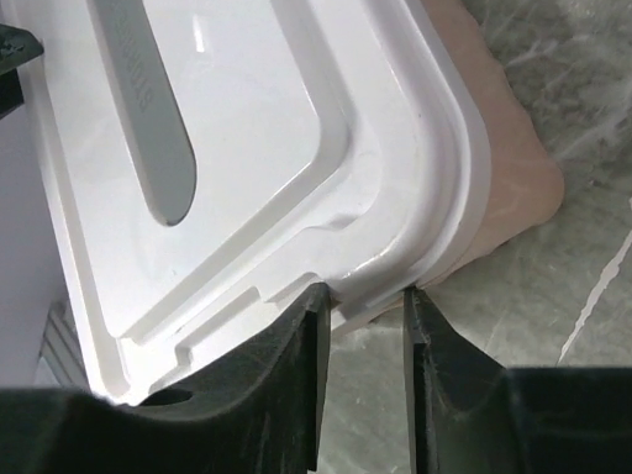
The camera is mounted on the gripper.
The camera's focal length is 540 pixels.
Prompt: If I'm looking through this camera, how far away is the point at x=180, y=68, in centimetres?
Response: 19.5 cm

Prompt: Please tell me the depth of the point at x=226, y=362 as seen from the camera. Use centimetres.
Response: 9.6 cm

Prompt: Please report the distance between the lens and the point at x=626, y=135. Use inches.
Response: 8.9 in

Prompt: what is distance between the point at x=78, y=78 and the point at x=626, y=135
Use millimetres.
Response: 250 mm

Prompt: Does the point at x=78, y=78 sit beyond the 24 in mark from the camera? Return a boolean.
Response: False

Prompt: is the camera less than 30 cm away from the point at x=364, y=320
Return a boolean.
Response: True

